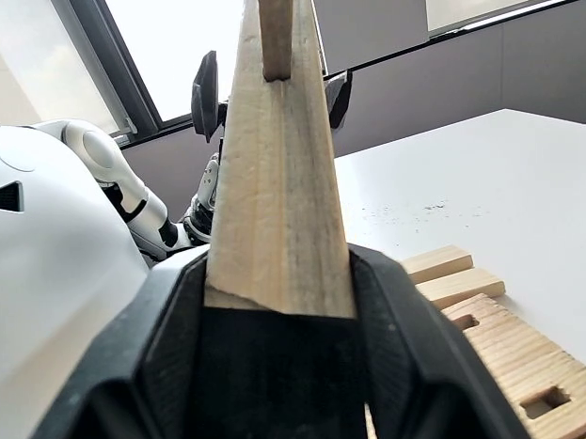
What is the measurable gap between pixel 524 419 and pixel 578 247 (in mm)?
256

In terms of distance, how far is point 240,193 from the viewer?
0.095 meters

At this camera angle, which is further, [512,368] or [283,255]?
[512,368]

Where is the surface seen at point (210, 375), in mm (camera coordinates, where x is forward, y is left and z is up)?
(75, 22, -42)

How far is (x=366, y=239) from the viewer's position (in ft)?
1.621

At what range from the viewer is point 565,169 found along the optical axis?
488 mm

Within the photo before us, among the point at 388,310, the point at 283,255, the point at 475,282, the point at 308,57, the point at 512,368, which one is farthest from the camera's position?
the point at 475,282

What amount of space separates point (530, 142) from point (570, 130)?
0.281ft

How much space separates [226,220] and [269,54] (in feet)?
0.220

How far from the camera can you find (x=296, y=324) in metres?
0.078

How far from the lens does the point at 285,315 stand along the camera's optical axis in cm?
7.8

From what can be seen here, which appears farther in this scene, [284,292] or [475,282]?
[475,282]

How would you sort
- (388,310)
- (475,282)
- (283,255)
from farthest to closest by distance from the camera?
(475,282), (283,255), (388,310)

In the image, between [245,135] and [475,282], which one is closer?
[245,135]

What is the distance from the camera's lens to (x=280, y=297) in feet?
0.261

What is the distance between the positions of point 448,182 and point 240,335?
599 mm

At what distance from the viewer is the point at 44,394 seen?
0.200 meters

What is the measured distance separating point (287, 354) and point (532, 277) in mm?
372

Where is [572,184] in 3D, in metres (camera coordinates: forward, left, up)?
(0.448, -0.434, 0.054)

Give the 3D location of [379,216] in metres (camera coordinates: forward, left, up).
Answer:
(0.543, -0.164, 0.005)

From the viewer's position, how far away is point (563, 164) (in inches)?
19.85

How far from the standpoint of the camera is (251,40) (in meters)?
0.130
